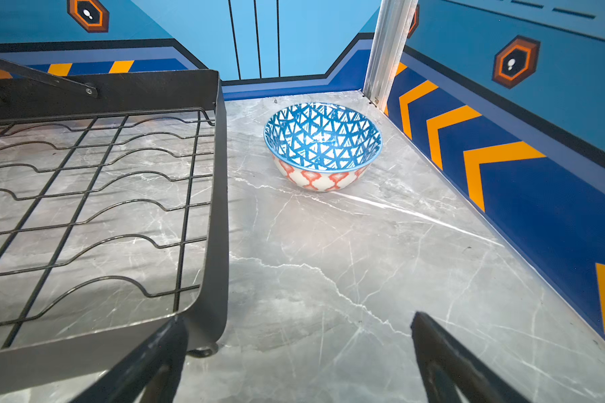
Q1. How far should I advance the hand so its fingertips are level with the blue-floral white bowl at 323,140 in cm? Digits only.
A1. 21.9

Q2. How far from the tips of my gripper is the dish rack at 106,205 in cm? Digits only.
A2. 21.9

Q3. lateral offset of the blue-floral white bowl at 323,140 from the gripper fingers in cm? Digits only. Positive means right.
A3. +3.4

Q4. Report the blue-floral white bowl at 323,140's offset above or below the gripper's aim line in the gripper's own frame. (Unit: cm) Digits only. Positive means down.
A4. -1.8

